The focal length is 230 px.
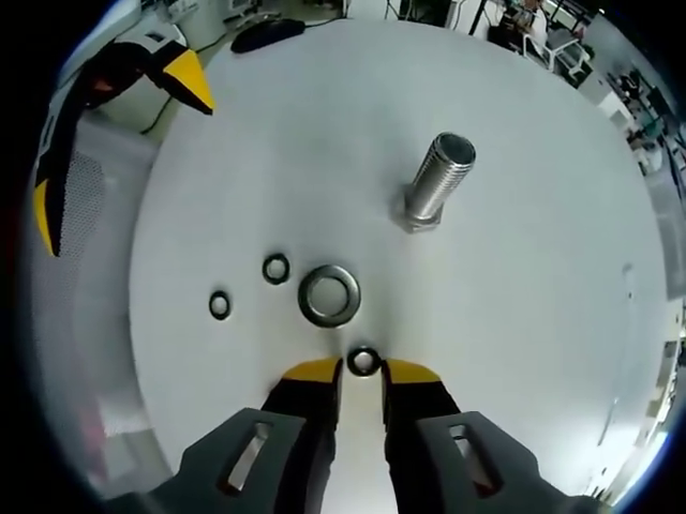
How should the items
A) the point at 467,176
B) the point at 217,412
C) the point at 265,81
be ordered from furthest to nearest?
the point at 265,81
the point at 467,176
the point at 217,412

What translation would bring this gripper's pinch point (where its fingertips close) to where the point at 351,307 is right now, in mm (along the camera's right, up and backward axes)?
(-5, 35, -1)

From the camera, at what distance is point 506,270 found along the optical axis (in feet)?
0.434

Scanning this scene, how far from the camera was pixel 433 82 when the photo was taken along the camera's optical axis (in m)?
0.170

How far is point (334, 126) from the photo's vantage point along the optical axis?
6.07 inches

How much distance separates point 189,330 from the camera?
124mm

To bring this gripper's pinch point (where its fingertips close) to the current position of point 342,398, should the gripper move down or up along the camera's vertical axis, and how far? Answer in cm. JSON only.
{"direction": "down", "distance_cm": 2.0}

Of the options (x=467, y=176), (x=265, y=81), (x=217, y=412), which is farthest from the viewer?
(x=265, y=81)

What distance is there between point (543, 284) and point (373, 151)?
166 mm

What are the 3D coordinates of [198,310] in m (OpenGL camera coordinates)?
(-0.104, -0.033, -0.127)

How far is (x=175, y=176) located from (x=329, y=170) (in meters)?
0.146

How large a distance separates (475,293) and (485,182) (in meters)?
0.086

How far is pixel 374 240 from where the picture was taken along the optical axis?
136mm

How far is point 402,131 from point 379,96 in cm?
4.7

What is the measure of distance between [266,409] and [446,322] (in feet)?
0.355

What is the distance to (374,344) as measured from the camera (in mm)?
124

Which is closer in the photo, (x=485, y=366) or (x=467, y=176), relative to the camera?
(x=485, y=366)

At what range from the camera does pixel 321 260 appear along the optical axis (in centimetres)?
13.3

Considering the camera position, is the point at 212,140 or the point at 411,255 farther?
the point at 212,140

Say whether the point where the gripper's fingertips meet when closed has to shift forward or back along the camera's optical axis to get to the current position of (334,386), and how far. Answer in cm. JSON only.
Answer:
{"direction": "back", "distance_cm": 4.8}

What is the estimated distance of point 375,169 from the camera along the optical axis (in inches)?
5.74

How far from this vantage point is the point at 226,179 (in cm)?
14.6

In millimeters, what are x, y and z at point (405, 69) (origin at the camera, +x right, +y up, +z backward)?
(58, 207, -175)

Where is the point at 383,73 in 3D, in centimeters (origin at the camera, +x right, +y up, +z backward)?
(3.2, 19.1, -17.2)

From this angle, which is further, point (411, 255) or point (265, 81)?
point (265, 81)

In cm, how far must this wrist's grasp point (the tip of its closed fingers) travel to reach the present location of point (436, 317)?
5.4

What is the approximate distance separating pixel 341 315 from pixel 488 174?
0.501ft
